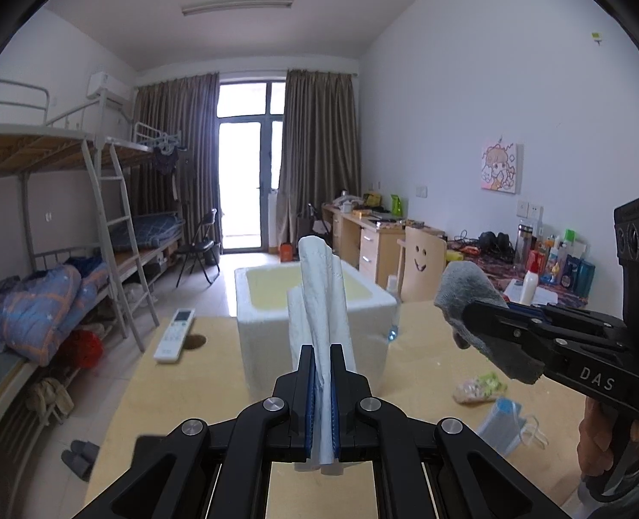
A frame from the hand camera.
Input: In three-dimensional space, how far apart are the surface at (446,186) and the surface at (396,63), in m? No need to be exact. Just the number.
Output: 1.65
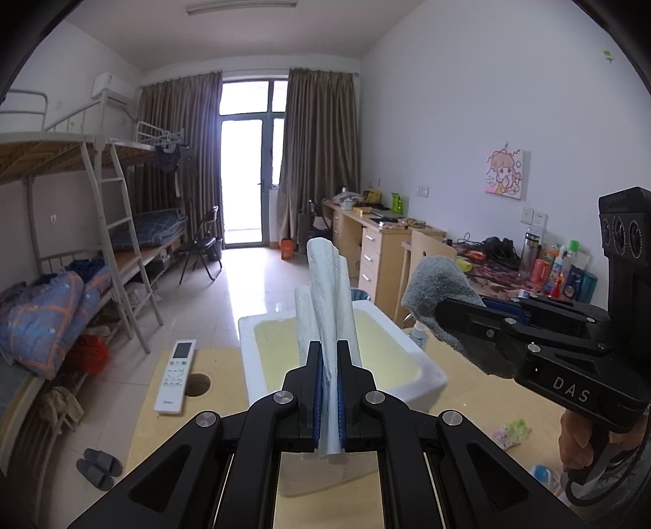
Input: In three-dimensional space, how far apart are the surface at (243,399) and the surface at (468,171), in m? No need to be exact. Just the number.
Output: 1.80
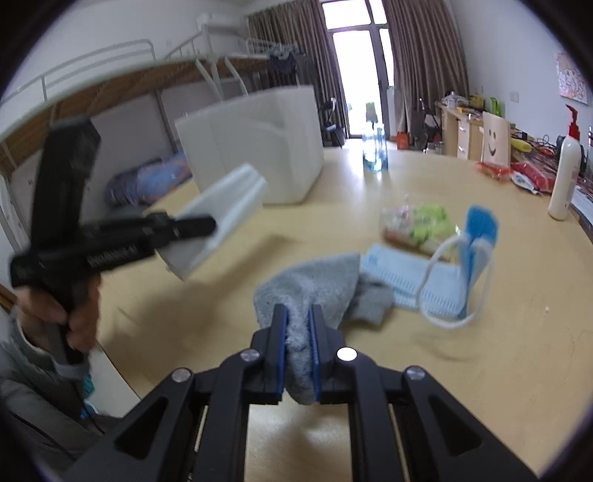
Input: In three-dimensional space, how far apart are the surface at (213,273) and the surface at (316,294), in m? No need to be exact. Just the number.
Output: 0.15
